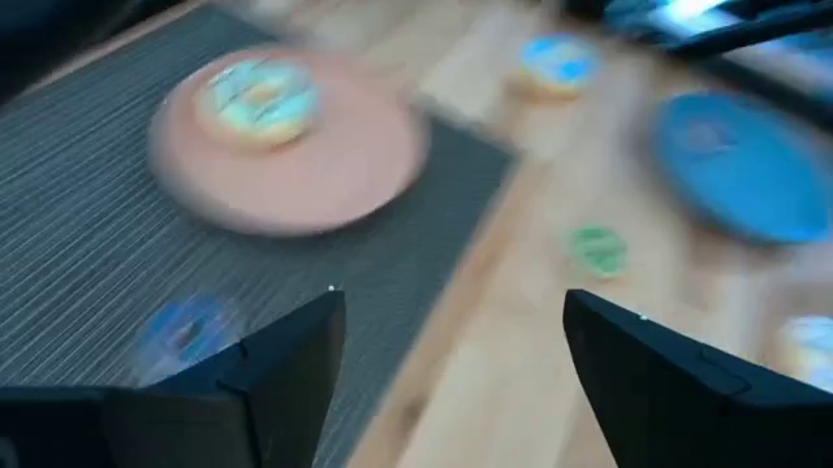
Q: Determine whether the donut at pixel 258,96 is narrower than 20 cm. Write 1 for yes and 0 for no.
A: 1
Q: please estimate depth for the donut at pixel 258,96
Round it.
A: Approximately 33 cm
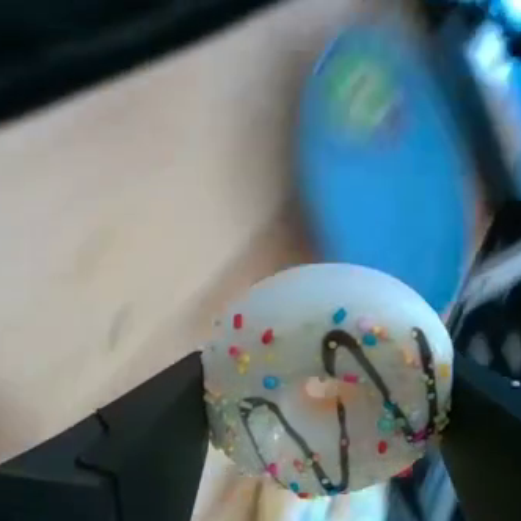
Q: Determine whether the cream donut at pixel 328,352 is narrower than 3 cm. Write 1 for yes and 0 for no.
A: 0
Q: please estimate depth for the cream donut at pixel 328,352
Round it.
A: Approximately 9 cm
